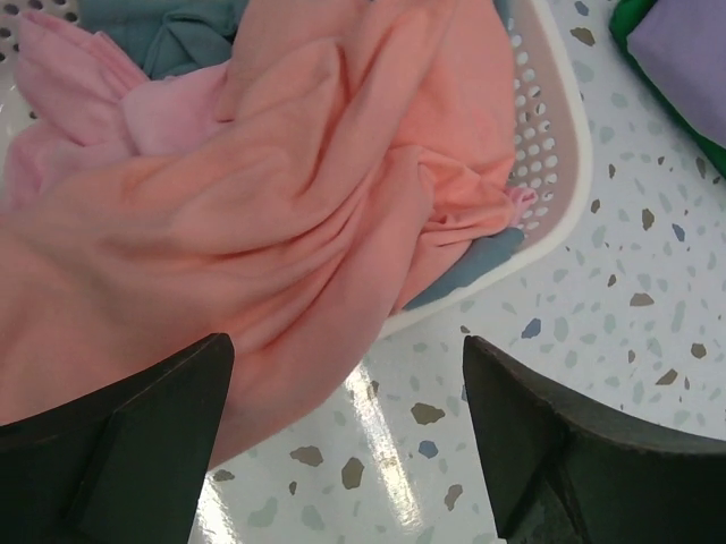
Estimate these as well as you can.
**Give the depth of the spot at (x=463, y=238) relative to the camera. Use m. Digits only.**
0.230

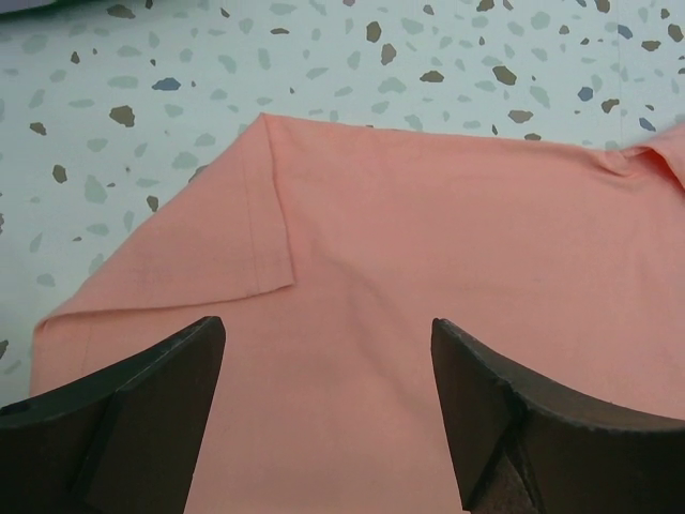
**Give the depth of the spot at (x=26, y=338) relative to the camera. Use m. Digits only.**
0.252

